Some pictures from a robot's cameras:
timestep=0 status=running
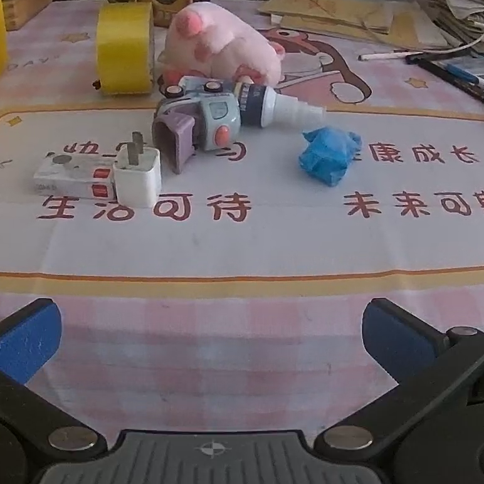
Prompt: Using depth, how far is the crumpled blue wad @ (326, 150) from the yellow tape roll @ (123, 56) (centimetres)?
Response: 17.7

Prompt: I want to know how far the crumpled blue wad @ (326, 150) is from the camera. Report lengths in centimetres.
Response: 30.5

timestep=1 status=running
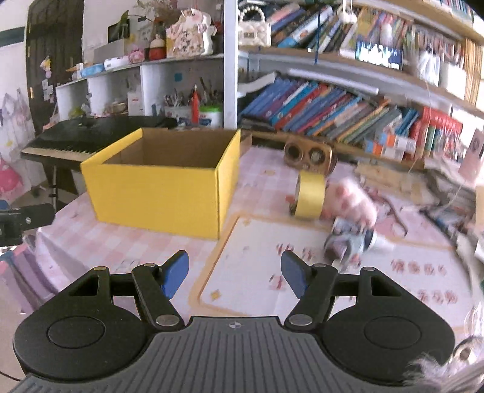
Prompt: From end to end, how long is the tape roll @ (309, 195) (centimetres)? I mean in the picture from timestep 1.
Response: 7.9

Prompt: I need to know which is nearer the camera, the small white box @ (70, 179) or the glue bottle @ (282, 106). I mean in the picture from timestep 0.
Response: small white box

